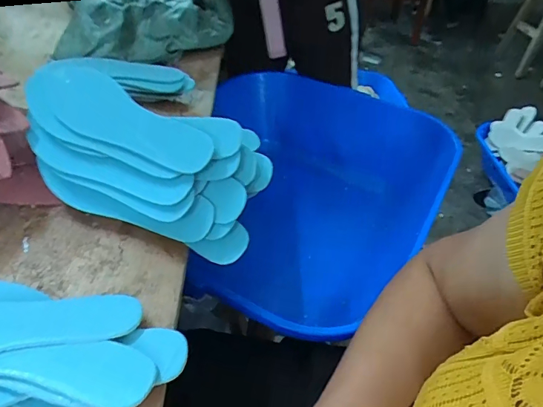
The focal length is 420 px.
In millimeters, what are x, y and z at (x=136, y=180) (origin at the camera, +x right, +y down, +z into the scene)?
(-139, -24, 432)

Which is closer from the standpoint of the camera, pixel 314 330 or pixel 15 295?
pixel 15 295

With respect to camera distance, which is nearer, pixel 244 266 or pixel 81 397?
pixel 81 397

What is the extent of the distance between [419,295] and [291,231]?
2.493 ft

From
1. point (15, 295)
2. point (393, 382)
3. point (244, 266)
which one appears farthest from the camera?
point (244, 266)

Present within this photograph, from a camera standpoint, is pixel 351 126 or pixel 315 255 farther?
pixel 315 255

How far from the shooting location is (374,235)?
47.83 inches

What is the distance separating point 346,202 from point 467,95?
1.844 metres

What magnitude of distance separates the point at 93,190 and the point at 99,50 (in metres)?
0.438

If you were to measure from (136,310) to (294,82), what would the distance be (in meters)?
0.705

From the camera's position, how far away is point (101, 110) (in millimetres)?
450

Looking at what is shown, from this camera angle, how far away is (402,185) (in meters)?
1.097

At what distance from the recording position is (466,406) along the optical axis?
0.201 m

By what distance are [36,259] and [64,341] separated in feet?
0.423

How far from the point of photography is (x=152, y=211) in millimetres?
427

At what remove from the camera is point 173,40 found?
2.551 ft

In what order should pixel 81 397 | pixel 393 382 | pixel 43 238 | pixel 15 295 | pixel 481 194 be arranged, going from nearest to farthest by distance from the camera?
1. pixel 81 397
2. pixel 393 382
3. pixel 15 295
4. pixel 43 238
5. pixel 481 194

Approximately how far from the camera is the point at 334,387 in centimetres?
33.7

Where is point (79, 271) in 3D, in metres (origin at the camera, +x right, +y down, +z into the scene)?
(-0.192, 0.068, 0.416)

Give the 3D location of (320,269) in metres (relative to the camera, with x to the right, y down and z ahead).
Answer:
(0.147, 0.195, 1.238)

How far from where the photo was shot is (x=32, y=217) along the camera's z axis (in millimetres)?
464

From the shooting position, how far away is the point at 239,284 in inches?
47.76
